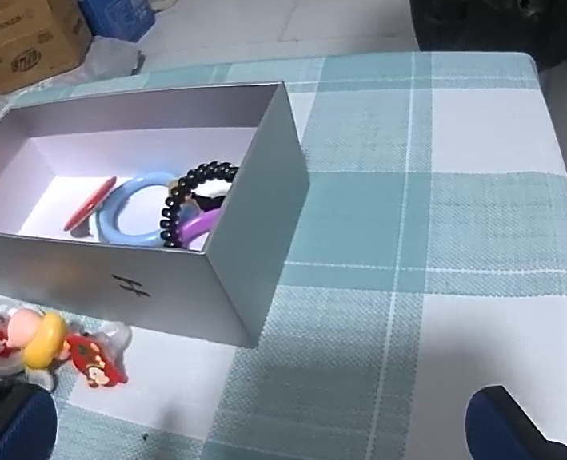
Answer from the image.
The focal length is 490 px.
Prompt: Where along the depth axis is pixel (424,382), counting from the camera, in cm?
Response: 17.2

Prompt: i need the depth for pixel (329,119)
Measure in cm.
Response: 28.6

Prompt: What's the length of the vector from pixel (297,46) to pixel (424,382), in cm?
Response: 112.9

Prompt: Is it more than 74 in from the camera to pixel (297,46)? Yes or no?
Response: No

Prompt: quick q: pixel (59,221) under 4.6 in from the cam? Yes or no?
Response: No

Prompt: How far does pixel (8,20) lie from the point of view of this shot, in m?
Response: 0.968

